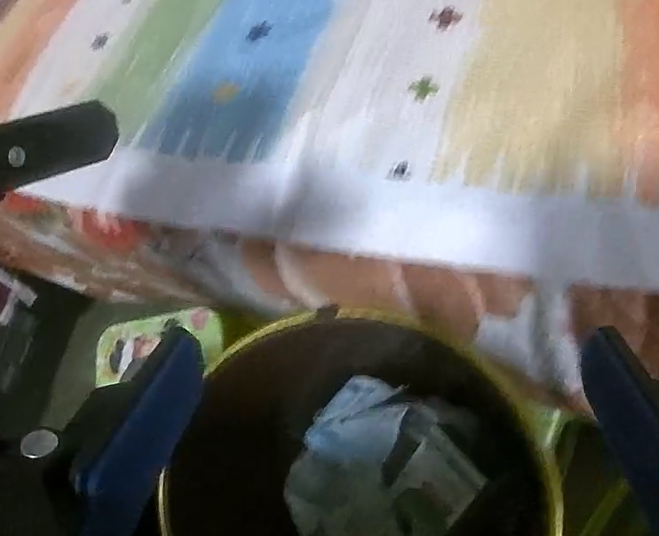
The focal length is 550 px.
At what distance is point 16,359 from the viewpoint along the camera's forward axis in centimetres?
92.0

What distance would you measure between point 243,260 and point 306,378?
118mm

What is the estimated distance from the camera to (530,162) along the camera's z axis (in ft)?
0.83

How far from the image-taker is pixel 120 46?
1.424 ft

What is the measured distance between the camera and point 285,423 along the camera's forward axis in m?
0.43

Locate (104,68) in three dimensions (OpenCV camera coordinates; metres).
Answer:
(-0.203, -0.168, 0.429)

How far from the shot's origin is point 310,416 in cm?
45.1

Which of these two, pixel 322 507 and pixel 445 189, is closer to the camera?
pixel 445 189

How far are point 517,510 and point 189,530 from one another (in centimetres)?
24.6

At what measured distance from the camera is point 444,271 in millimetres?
266

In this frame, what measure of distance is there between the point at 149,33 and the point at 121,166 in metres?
0.14

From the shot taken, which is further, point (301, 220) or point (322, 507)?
point (322, 507)

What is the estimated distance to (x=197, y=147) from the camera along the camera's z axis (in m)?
0.35

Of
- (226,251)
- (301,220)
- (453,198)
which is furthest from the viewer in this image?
(226,251)

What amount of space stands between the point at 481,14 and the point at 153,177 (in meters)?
0.24

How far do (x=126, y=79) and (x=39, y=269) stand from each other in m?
0.55

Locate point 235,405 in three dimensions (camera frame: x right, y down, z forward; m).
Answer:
(-0.067, 0.097, 0.374)

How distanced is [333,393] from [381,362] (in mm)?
69

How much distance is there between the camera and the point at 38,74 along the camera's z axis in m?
0.47

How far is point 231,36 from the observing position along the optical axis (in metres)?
0.38

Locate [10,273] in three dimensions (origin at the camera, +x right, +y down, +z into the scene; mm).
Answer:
(-560, 28, 841)

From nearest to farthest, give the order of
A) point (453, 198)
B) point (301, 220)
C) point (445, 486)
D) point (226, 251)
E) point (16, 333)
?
point (453, 198), point (301, 220), point (226, 251), point (445, 486), point (16, 333)
